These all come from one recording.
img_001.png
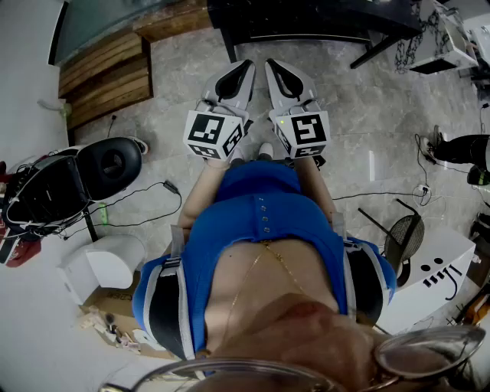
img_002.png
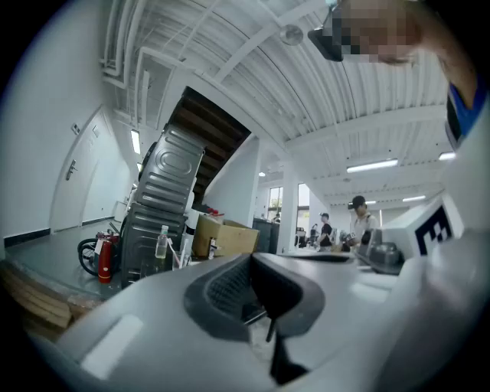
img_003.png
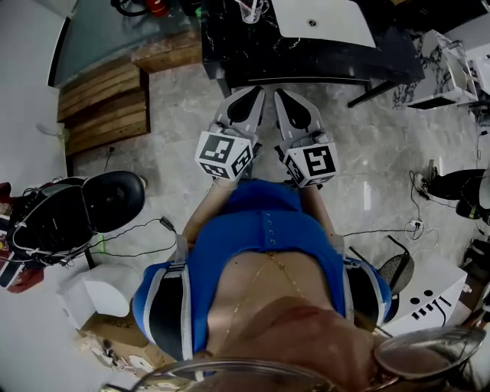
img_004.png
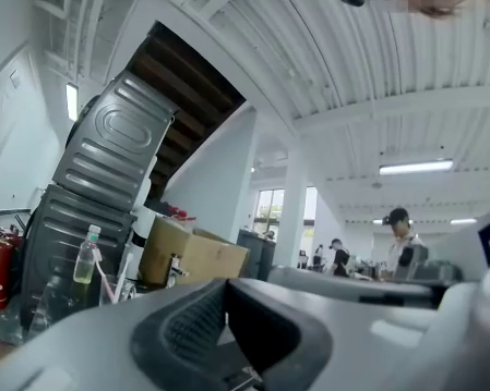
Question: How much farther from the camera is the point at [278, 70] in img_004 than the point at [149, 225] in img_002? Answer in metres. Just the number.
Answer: 0.78

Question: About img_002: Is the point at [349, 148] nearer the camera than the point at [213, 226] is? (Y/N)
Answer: N.

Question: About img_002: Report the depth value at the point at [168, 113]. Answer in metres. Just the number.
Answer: 1.45

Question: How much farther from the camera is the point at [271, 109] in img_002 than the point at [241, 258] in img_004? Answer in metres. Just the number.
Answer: 0.47

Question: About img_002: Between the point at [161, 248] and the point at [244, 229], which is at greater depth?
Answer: point at [244, 229]

